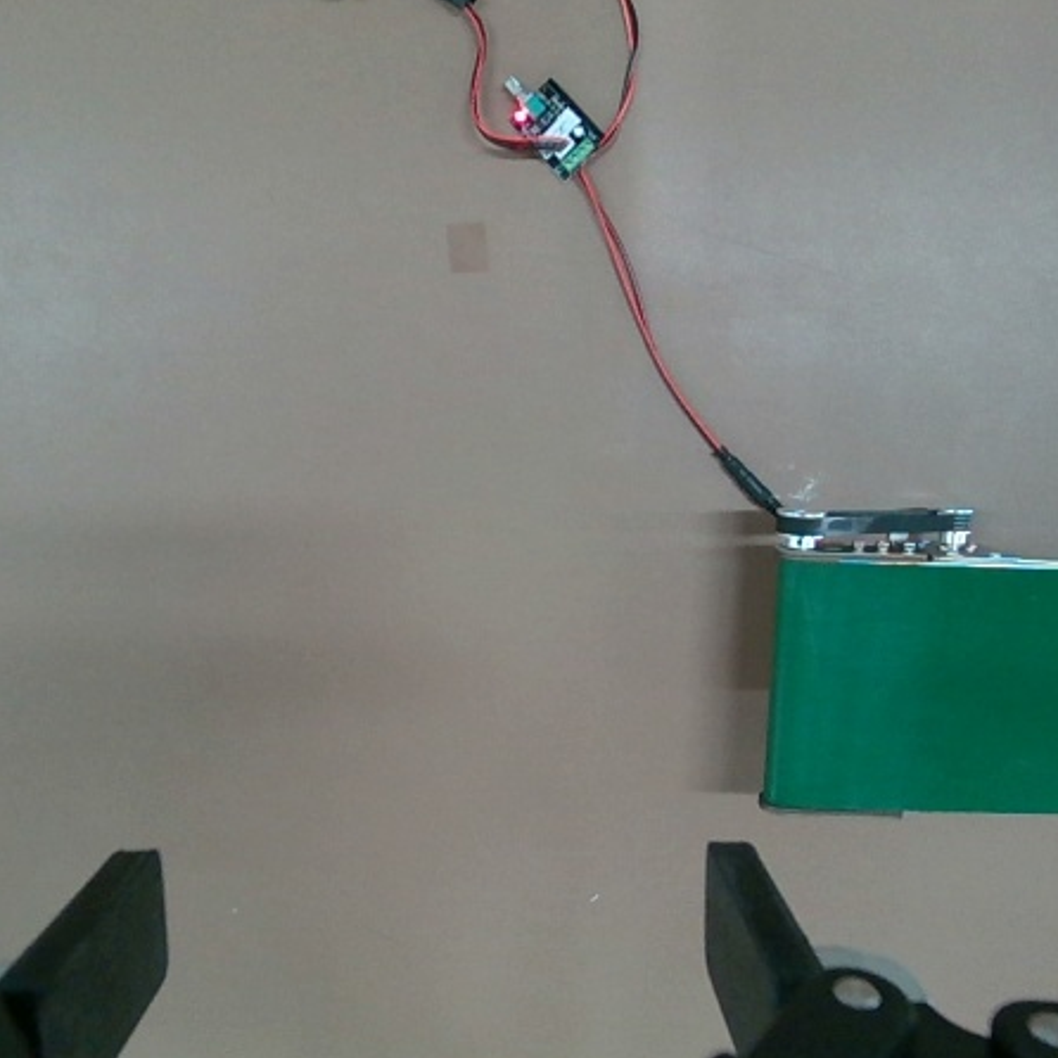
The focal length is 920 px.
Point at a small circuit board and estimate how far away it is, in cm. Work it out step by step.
Position in the image: (546, 112)
Endpoints: (512, 78), (585, 160)
Size in the image = √((585 - 512)² + (160 - 78)²) = 110 px
Real size ≈ 6.6 cm
Depth = focal length · real size / size in the image = 920 · 6.6 / 110 = 55.2 cm
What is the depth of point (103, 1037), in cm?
12.5
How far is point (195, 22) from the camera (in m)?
0.551
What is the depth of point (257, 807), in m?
0.622
